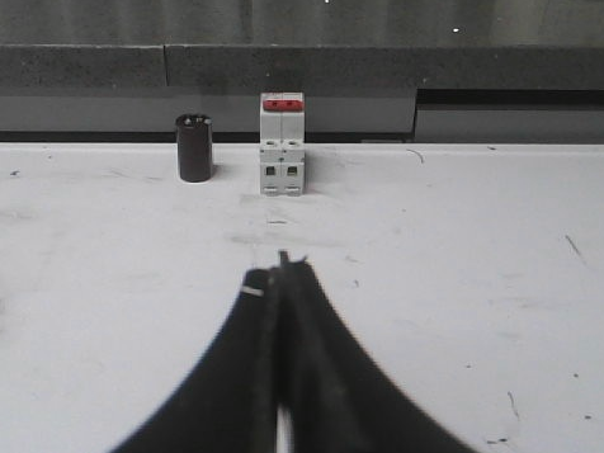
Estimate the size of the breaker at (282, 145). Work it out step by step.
Real size ≈ 8.1 cm
Opposite edges: (282, 93), (282, 193)
Size in pixels = 193 − 93 = 100 px
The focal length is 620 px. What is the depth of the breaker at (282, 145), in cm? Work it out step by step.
Depth = focal length × real size ÷ size in pixels = 620 × 8.1 ÷ 100 = 50.2 cm
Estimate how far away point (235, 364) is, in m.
0.080
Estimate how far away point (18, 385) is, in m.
0.335
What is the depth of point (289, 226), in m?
0.468
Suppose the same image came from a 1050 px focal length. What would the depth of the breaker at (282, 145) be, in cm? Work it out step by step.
Depth = focal length × real size ÷ size in pixels = 1050 × 8.1 ÷ 100 = 85.0 cm
